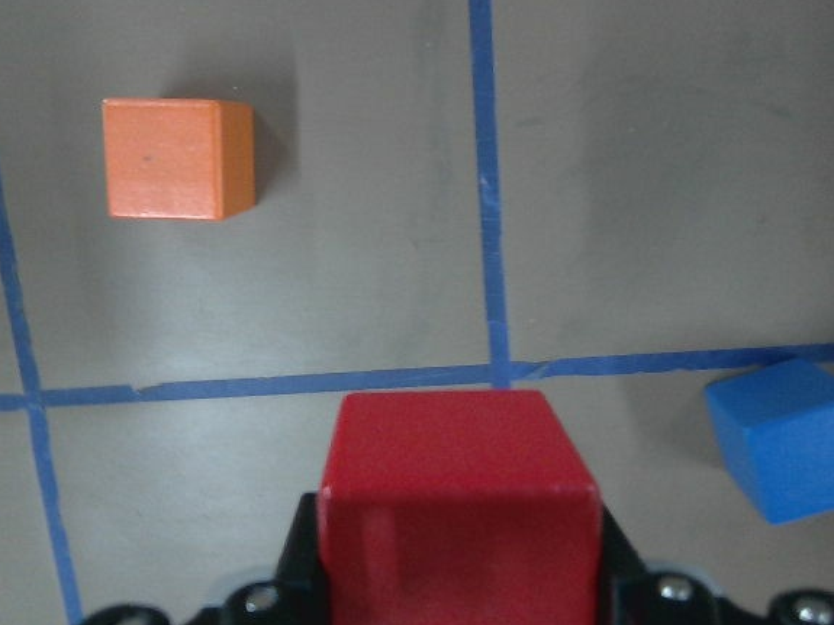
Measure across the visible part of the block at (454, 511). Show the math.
True size ≈ 5.0 cm
Edges: (318, 511), (601, 511)
Apparent size = 601 − 318 = 283 px
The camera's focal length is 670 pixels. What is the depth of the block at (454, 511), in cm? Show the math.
Depth = focal length × true size / apparent size = 670 × 5.0 / 283 = 11.8 cm
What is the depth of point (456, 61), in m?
0.305
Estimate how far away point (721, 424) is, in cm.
31.3
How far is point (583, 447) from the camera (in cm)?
34.2
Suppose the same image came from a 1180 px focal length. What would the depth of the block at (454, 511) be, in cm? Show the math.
Depth = focal length × true size / apparent size = 1180 × 5.0 / 283 = 20.8 cm
